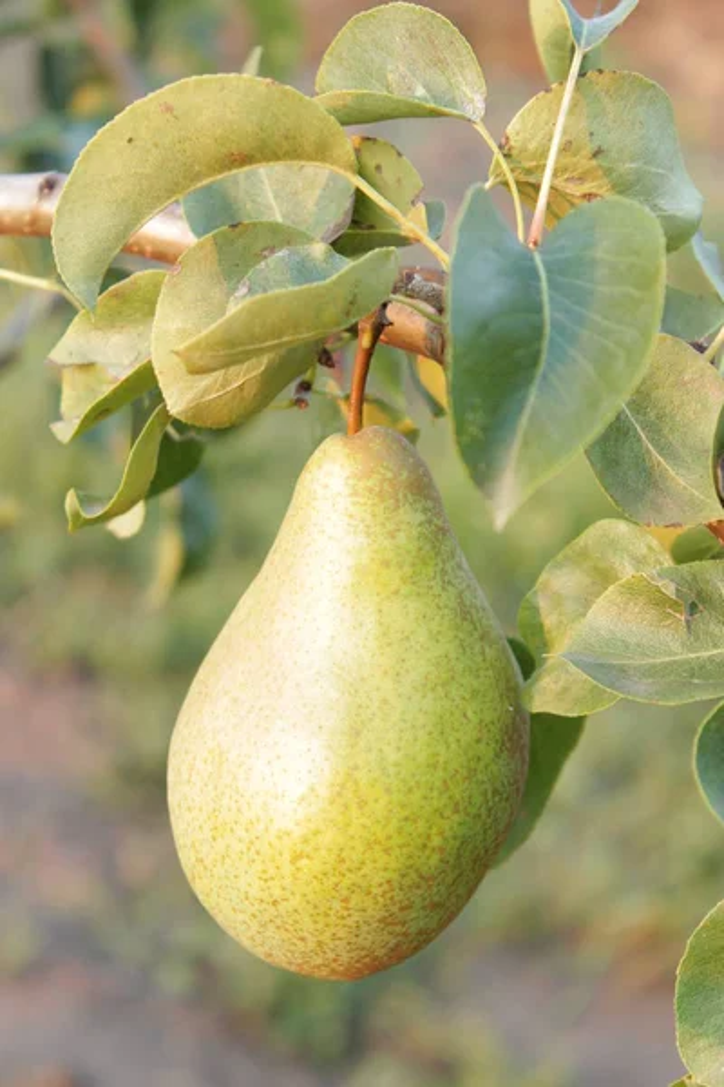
[request] From this photo, how wide is the leaf seen at (x=547, y=337) in centimetres?
[reply] approximately 3.4 cm
[request] Not the length, the width: how wide is the pear seen at (x=348, y=727) in centimetres?
[reply] approximately 7.0 cm
[request] What's the physical length of the pear seen at (x=348, y=727) in centimetres?
[reply] approximately 11.1 cm
[request] Find the true width of the pear stem. (Unit: centimetres)
[reply] approximately 0.3 cm
